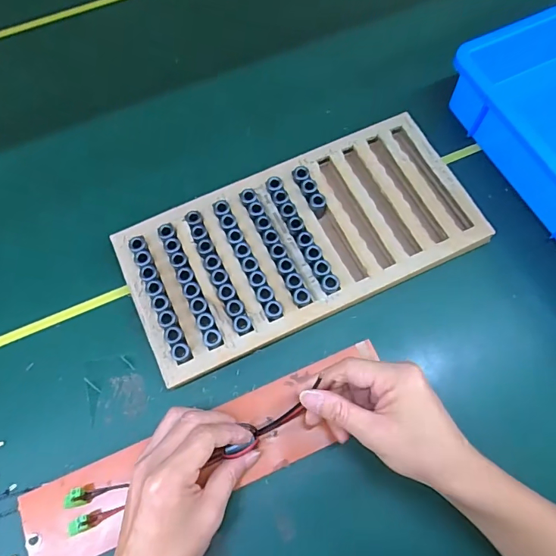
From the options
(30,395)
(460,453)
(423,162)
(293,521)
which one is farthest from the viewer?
(423,162)

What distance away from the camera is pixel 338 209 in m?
0.452

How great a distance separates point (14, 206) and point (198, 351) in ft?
0.982

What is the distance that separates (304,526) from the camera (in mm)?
381

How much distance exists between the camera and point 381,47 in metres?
0.556

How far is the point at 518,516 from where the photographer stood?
1.018ft

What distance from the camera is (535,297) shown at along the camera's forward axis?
43.3 cm

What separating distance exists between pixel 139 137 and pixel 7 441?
34.7 centimetres

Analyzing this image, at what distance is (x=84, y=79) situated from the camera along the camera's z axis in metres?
0.687

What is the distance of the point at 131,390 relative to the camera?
1.375 ft

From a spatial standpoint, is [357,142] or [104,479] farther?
[357,142]

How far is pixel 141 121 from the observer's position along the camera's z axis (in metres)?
0.525

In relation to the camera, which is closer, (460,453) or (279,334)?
(460,453)

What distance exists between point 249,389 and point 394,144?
303mm

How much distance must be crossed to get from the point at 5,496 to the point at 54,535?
0.209 ft

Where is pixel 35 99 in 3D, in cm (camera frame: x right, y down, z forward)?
(-37.8, -27.8, 67.2)

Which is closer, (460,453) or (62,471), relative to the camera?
(460,453)

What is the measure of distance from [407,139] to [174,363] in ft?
1.141

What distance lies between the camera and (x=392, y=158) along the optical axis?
0.470m

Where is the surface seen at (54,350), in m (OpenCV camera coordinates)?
(-0.225, 0.073, 0.434)

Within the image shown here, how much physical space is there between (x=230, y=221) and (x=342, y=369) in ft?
0.634

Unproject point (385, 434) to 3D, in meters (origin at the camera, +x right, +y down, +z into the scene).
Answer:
(0.081, 0.117, 0.323)

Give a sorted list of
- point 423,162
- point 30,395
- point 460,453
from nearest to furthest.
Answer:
point 460,453 → point 30,395 → point 423,162
